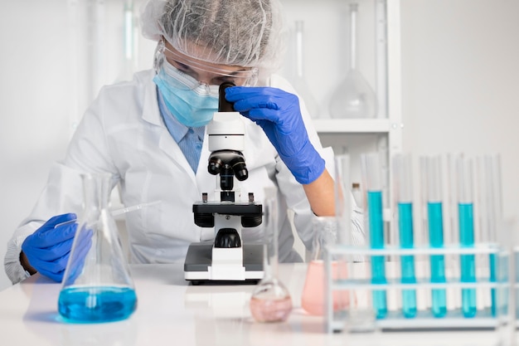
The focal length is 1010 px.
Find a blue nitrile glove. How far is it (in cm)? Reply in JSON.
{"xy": [280, 127], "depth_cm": 166.4}
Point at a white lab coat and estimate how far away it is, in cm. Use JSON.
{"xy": [161, 177], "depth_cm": 188.4}
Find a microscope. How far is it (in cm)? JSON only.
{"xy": [225, 208], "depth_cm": 148.4}
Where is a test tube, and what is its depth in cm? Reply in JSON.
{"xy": [375, 226], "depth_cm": 117.0}
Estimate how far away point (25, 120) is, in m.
2.452
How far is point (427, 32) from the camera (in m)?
2.441
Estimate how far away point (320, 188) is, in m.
1.731
